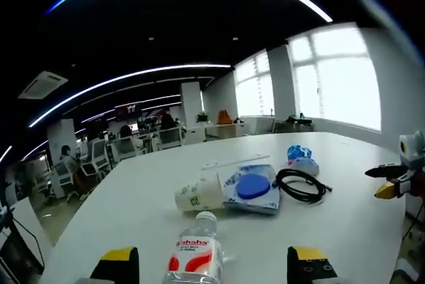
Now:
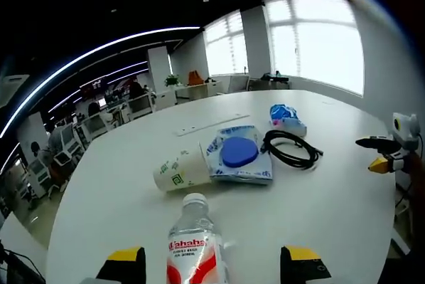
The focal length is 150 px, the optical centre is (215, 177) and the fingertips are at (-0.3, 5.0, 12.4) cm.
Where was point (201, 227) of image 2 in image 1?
[206, 234]
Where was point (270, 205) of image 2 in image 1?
[274, 231]
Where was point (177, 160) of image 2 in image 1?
[196, 185]
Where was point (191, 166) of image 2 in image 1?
[208, 191]
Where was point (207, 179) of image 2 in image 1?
[221, 204]
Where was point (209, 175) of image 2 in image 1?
[222, 201]
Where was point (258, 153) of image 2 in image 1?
[269, 188]
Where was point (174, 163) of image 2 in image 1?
[193, 187]
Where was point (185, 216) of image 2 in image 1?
[195, 225]
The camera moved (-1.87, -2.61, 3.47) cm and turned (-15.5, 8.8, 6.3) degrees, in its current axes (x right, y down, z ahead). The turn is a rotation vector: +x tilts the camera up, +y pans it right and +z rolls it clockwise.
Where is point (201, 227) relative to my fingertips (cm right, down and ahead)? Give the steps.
Match in image 1: (206, 234)
Lens distortion: small
Corrected for the turn = (206, 234) rotated by (15.5, -8.8, -6.3) degrees = (188, 193)
Parallax in y = 193 - 227 = -34 px
Pixels from centre = 193 - 177 = 16 px
Depth = (focal length × move down - pixels from centre × move ahead) / parallax = (150 × (-2.61) - 16 × 3.47) / (-34) = (-391.5 - 55.52) / (-34) = -447.02 / (-34) = 13.1 cm
Right of the camera ≈ -1.3 cm
Down from the camera ≈ 4.6 cm
From the fingertips = (right, down, depth) - fingertips = (-1.3, 4.6, 13.1) - (-0.3, 5.0, 12.4) = (-1.0, -0.4, 0.7) cm
Would the fingertips close on that exact spot? maybe
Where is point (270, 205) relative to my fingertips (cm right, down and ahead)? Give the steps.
Match in image 1: (274, 231)
Lens distortion: too large to triangulate
Depth by eye ≈ 21.3 cm
Right of the camera ≈ 8.2 cm
Down from the camera ≈ 4.2 cm
From the fingertips = (right, down, depth) - fingertips = (8.2, 4.2, 21.3) - (-0.3, 5.0, 12.4) = (8.5, -0.8, 8.9) cm
Would the fingertips close on that exact spot? no
